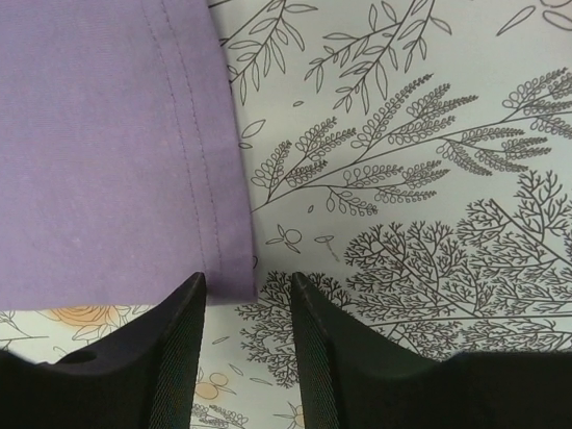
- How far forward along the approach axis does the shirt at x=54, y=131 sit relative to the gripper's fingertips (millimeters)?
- 40 millimeters
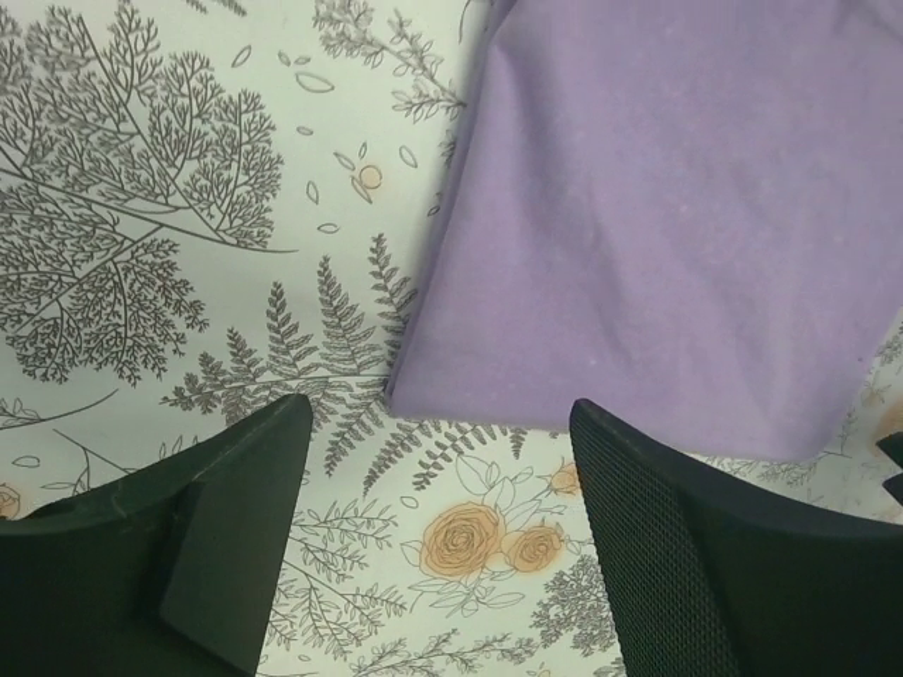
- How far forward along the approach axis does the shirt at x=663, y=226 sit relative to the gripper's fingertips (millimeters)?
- 98 millimeters
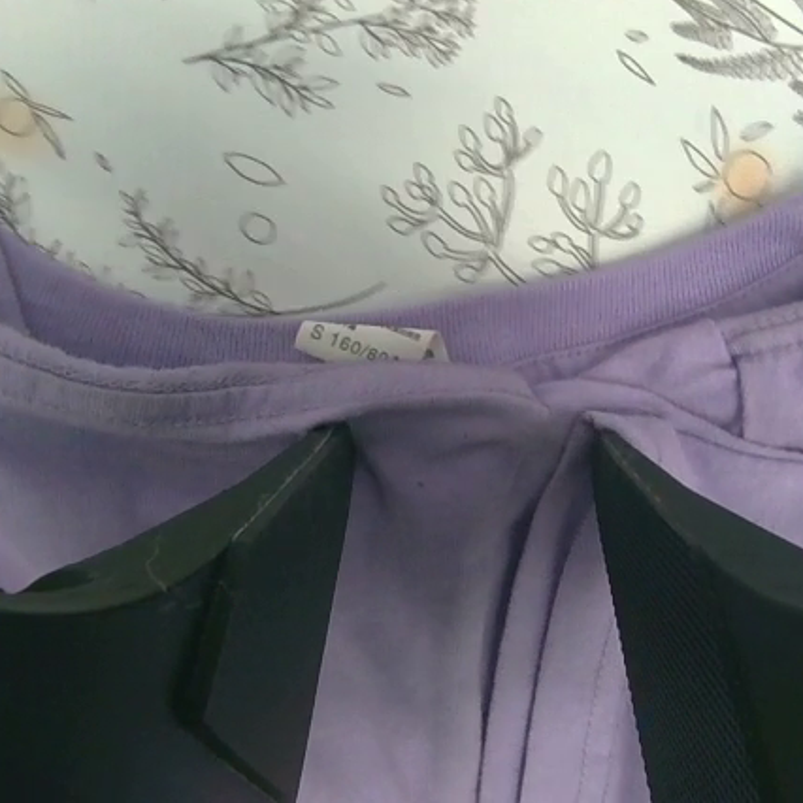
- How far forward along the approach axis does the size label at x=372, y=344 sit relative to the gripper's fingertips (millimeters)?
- 15 millimeters
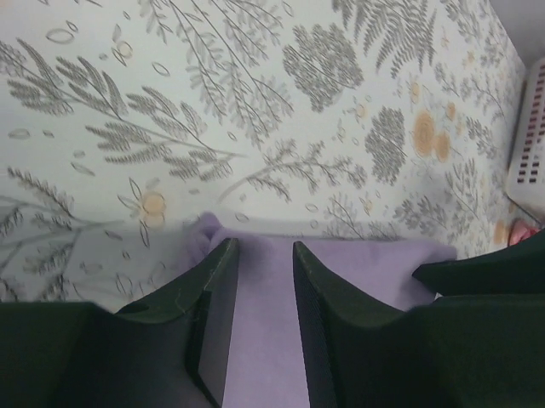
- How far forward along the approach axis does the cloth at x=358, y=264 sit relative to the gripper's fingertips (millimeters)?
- 43 millimeters
